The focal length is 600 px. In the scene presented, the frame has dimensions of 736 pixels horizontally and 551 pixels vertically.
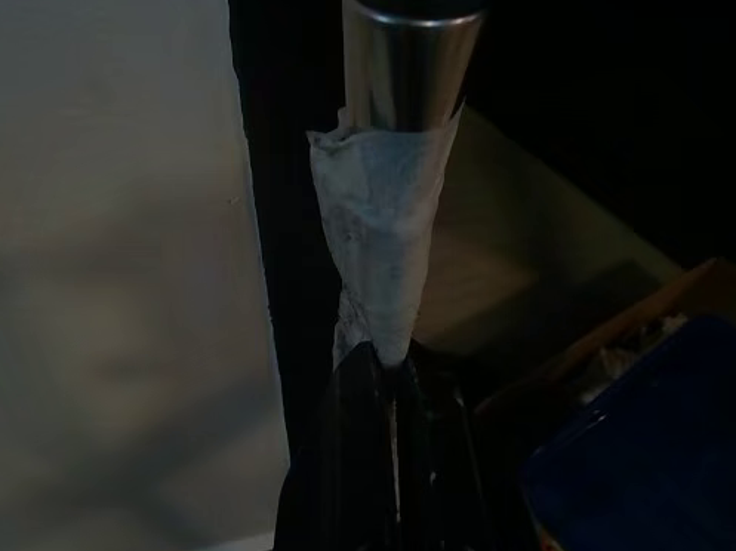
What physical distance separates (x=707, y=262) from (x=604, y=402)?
30.2 centimetres

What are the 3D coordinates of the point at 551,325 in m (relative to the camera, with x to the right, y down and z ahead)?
(0.274, 0.075, 0.890)

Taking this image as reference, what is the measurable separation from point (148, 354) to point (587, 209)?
888mm

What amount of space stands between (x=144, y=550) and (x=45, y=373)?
0.351 metres

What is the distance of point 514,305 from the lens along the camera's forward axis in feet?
2.960

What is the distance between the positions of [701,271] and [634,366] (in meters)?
0.248

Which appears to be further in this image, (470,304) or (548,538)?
(470,304)

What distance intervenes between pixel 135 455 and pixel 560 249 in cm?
77.3

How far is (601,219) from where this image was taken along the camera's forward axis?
1012 mm

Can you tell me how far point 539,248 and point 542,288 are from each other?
0.079 meters

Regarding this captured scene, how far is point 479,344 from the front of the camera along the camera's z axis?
0.863 m

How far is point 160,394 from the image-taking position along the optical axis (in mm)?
319

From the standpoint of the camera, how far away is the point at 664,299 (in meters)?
0.778

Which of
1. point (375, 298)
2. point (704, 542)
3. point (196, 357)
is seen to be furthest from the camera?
point (704, 542)

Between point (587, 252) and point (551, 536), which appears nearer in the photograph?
point (551, 536)

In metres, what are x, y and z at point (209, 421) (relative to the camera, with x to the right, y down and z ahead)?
(-0.098, 0.090, 0.360)

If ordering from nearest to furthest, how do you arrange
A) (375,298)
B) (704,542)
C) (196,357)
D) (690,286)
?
(375,298) → (196,357) → (704,542) → (690,286)

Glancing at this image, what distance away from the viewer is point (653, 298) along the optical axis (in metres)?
0.756

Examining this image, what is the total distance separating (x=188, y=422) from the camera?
35.4 centimetres

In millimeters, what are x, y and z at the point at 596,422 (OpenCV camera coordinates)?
(233, 151, 604)

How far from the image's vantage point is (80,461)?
0.355 m

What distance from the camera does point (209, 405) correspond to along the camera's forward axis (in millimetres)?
342
